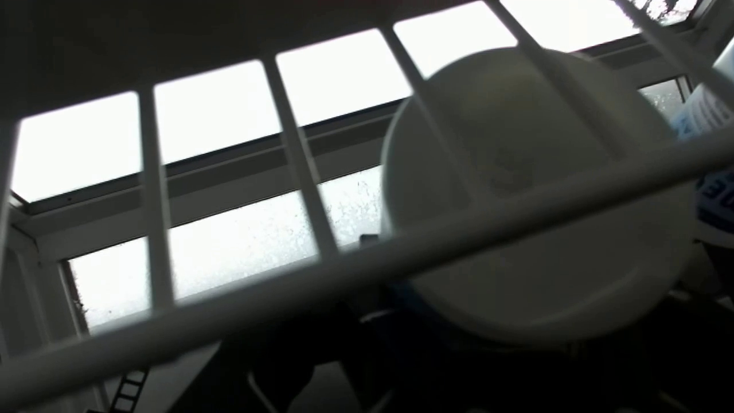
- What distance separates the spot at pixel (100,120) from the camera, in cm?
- The camera is 41.8 cm from the spot at pixel (100,120).
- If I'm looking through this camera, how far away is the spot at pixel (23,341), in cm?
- Maybe 42.3 cm.
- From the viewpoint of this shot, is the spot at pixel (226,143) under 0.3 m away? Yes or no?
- No.
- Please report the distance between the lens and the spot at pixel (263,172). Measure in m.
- About 0.486 m.
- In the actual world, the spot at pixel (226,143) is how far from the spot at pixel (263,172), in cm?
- Estimated: 5.1 cm.
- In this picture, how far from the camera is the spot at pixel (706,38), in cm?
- It's about 52.4 cm away.
